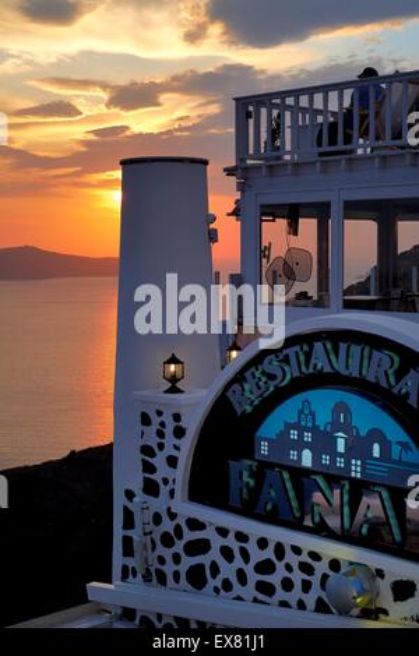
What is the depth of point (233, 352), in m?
11.625
